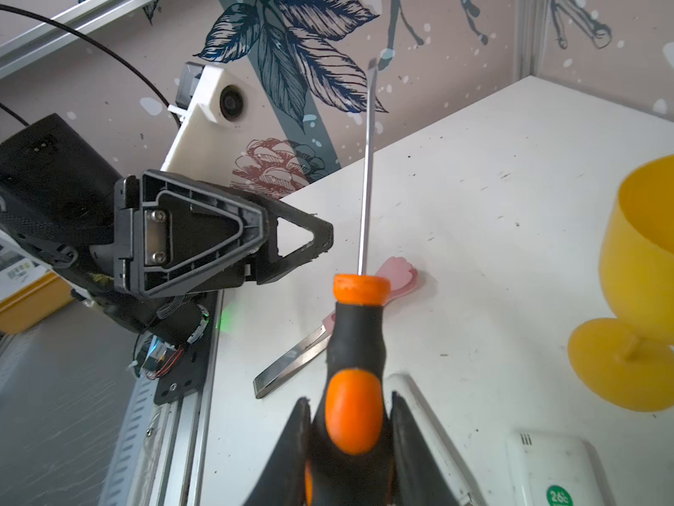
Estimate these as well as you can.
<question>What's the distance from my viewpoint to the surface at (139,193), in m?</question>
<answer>~0.169 m</answer>
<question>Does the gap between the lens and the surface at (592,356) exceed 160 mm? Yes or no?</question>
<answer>Yes</answer>
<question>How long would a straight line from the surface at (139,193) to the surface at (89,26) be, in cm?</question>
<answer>~46.8 cm</answer>
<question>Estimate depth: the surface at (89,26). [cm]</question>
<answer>~43.8 cm</answer>
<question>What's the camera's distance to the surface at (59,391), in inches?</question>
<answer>~19.3 in</answer>
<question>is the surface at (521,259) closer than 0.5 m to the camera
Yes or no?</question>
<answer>Yes</answer>
